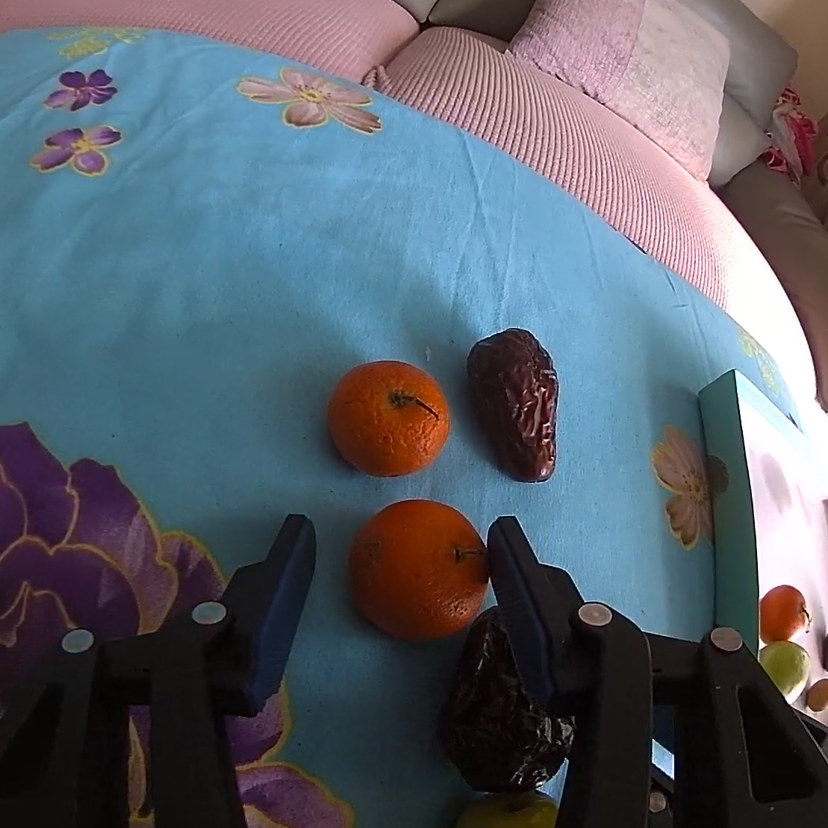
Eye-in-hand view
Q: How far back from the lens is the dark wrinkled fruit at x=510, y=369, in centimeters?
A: about 15.3cm
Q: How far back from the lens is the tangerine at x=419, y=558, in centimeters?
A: about 10.3cm
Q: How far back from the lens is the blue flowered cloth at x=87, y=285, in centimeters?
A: about 12.4cm
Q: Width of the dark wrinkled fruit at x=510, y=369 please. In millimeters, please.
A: about 29mm
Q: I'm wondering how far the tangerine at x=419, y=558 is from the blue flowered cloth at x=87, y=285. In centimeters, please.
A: about 13.4cm
